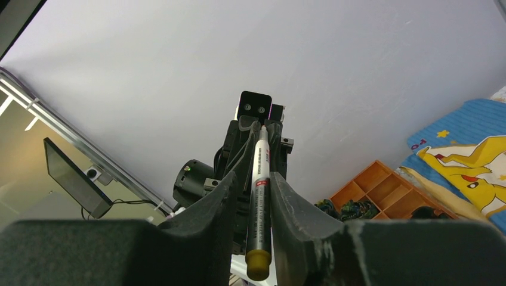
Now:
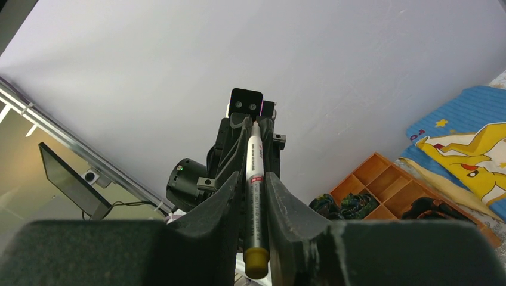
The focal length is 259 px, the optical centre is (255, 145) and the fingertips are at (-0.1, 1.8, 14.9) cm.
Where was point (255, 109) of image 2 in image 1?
[264, 113]
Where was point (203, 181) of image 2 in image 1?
[210, 182]
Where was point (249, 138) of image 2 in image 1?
[257, 142]
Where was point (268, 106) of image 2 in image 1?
[276, 109]
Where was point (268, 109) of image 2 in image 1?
[277, 113]
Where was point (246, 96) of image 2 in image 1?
[255, 99]
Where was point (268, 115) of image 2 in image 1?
[276, 118]
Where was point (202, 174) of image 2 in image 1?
[209, 175]
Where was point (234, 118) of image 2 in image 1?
[243, 121]
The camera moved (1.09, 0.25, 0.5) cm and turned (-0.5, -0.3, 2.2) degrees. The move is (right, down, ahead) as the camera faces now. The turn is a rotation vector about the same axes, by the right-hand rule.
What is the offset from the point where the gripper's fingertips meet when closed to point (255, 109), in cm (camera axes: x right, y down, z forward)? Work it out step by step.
Match in image 1: (264, 113)
Lens distortion: small
Without the rotation = (264, 113) rotated by (0.5, 0.3, -2.2) degrees = (264, 110)
Shift in x = 264 − 255 = 9 px, too small to triangulate
Estimated depth ≈ 32.8 cm
Right of the camera = (x − centre x) × depth ÷ focal length = (255 − 255) × 32.8 ÷ 259 = 0.0 cm
Down from the camera = (y − centre y) × depth ÷ focal length = (109 − 145) × 32.8 ÷ 259 = -4.6 cm
From the fingertips = (right, down, depth) − fingertips = (0.0, -4.6, 32.8) − (-0.1, 1.8, 14.9) = (0.1, -6.4, 17.9) cm
Between the fingers? no
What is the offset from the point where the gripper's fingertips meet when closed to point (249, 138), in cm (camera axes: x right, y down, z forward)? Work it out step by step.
Match in image 1: (257, 142)
Lens distortion: small
Without the rotation = (257, 142) rotated by (0.5, 0.3, -2.2) degrees = (258, 140)
Shift in x = 258 − 249 = 9 px, too small to triangulate
Estimated depth ≈ 19.4 cm
Right of the camera = (x − centre x) × depth ÷ focal length = (249 − 255) × 19.4 ÷ 259 = -0.4 cm
Down from the camera = (y − centre y) × depth ÷ focal length = (138 − 145) × 19.4 ÷ 259 = -0.5 cm
From the fingertips = (right, down, depth) − fingertips = (-0.4, -0.5, 19.4) − (-0.1, 1.8, 14.9) = (-0.3, -2.3, 4.5) cm
Between the fingers? no
